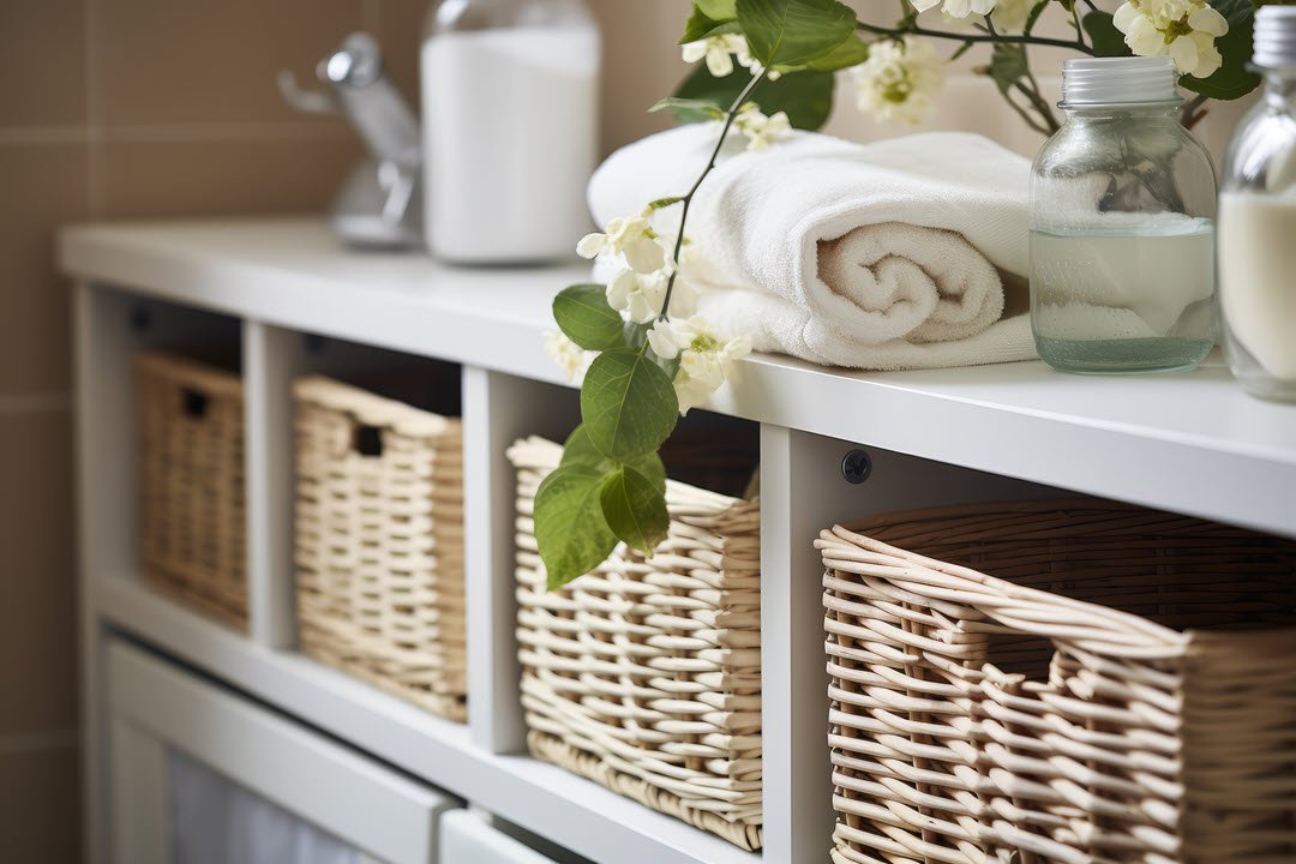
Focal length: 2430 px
Operator: What's the end-to-end length of the glass jar seen at [1121, 226]? Measure in cm.
Robot: 14.5 cm
Operator: What's the end-to-end length of the silver metal lid seen at [1119, 81]? Measure in cm.
Robot: 5.3 cm
Operator: Can you tell me which is farther away, the wicker basket seen at [652, 659] or the silver metal lid seen at [1119, 81]?
Robot: the wicker basket
Operator: Let's figure out how wide the shelf divider seen at [498, 544] is. Measure in cm.
Robot: 2.7 cm
Operator: How wide does the hand have to open to take the glass jar seen at [1121, 226]? Measure in cm.
Robot: 8.5 cm
Operator: Looking at this photo, is the shelf divider seen at [498, 544] or the folded white towel seen at [846, 243] farther from where the picture was taken?
Robot: the shelf divider
Operator: Give me the depth of the glass jar seen at [1121, 226]. Measure in cm.
Robot: 113.0 cm
